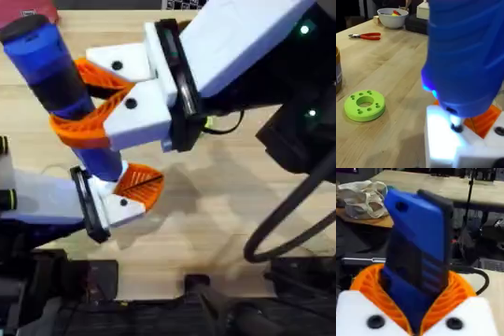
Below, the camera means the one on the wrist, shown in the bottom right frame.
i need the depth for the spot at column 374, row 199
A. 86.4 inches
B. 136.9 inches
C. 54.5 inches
C
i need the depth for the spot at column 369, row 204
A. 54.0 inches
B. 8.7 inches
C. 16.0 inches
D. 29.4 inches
A
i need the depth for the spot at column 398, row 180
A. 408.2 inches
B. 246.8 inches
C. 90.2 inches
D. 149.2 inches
C
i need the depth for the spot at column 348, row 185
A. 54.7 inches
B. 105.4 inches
A
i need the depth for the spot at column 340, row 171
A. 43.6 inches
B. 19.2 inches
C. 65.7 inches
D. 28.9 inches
C
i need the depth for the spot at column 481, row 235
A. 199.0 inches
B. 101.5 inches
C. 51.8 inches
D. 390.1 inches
B
